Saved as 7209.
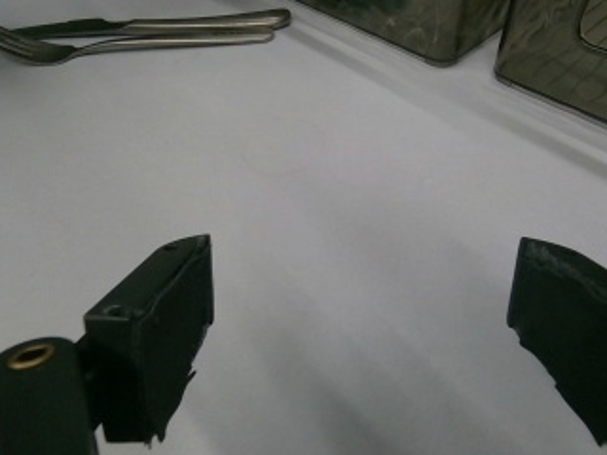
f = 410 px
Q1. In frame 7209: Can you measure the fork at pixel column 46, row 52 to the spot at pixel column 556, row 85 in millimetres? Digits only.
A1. 306

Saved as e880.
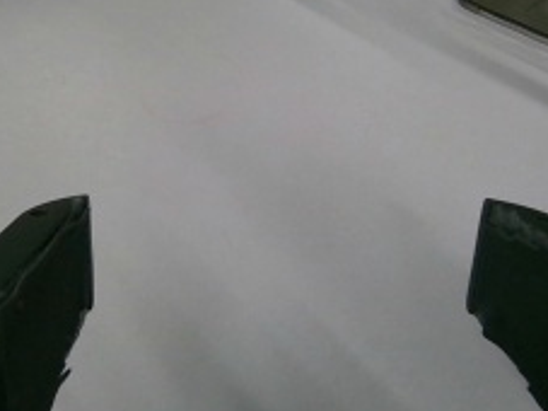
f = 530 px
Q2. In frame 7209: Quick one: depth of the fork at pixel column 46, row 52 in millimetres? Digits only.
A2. 278

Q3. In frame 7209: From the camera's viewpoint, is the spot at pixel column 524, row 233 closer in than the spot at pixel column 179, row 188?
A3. Yes

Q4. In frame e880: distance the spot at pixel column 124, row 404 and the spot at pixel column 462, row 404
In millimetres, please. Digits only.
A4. 81

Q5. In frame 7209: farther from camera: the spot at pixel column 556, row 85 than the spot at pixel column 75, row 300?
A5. Yes

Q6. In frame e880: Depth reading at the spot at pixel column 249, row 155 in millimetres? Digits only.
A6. 175

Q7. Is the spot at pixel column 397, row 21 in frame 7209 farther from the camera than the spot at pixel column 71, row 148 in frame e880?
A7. Yes

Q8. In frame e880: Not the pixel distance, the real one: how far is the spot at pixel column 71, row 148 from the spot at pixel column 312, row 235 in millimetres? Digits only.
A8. 91

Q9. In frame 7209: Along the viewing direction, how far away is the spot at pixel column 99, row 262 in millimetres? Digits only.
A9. 169

